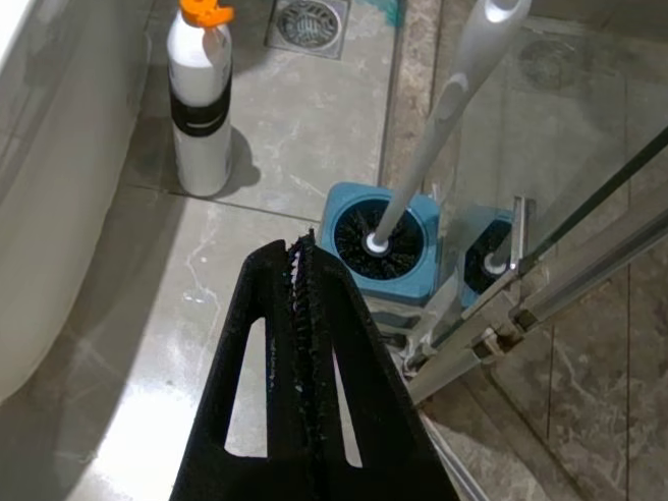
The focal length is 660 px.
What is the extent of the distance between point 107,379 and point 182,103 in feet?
0.954

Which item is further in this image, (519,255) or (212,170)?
(212,170)

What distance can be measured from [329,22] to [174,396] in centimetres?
52.6

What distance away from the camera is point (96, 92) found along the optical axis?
2.057 ft

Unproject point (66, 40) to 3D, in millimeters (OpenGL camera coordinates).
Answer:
(-171, 135, -409)

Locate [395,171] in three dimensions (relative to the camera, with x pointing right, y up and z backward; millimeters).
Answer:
(64, 86, -759)

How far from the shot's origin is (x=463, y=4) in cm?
84.7

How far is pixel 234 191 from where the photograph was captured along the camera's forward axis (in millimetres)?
766

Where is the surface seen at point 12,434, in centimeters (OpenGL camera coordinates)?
(-32.5, -18.6, -61.3)

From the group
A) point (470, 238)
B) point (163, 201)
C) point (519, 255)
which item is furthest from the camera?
point (163, 201)

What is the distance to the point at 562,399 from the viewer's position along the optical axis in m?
0.716

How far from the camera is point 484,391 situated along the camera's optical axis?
706mm

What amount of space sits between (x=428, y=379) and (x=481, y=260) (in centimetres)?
14.4

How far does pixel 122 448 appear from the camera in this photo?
62.7 centimetres

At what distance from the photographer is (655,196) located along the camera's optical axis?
291mm

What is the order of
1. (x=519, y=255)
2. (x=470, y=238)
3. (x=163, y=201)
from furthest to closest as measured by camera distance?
(x=163, y=201)
(x=470, y=238)
(x=519, y=255)

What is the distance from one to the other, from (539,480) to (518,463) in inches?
1.89

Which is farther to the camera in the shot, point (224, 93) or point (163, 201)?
point (163, 201)

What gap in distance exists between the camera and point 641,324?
0.775 metres

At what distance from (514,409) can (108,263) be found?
459mm

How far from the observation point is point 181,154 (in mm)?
682

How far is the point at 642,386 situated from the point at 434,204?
0.330m
